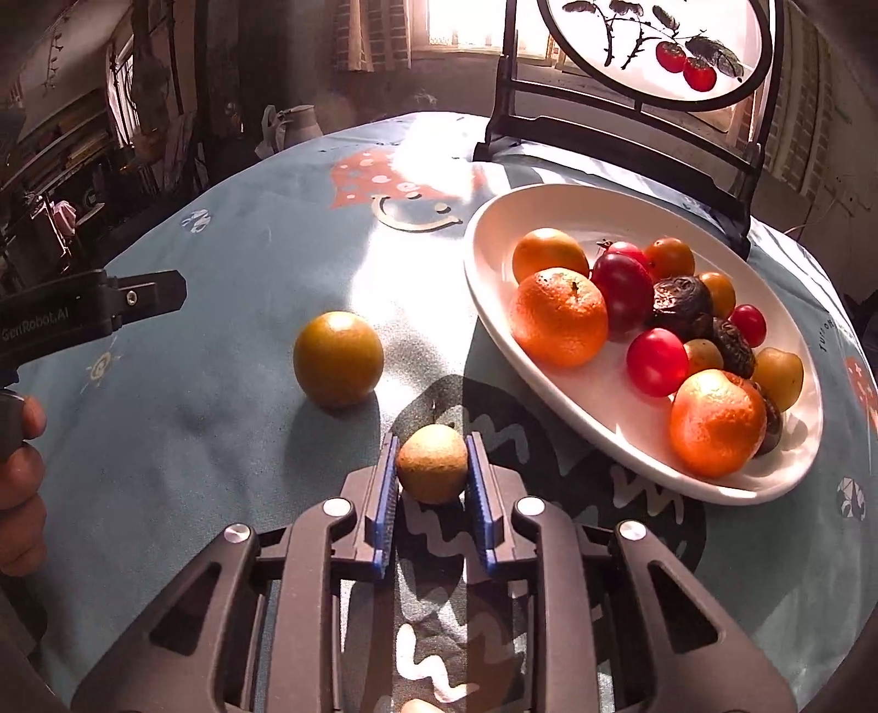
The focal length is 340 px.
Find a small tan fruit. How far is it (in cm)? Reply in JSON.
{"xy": [702, 352], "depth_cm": 12.4}
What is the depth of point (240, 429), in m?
0.132
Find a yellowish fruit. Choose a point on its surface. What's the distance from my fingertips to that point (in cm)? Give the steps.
Where the fingertips would meet: at (438, 451), depth ~ 12.9 cm
Yellowish fruit: at (336, 352), depth ~ 12.5 cm
Ahead = object depth - fingertip depth = 12.5 - 12.9 = -0.4 cm
Right of the fingertips ~ -3.9 cm
Down from the fingertips ~ -3.8 cm
Straight-line distance = sqrt(ahead**2 + right**2 + down**2) = sqrt((-0.4)**2 + (-3.9)**2 + (-3.8)**2) = 5.5 cm
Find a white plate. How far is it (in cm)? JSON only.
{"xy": [596, 397], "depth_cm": 13.6}
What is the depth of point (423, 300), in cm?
18.3
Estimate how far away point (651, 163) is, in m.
0.306
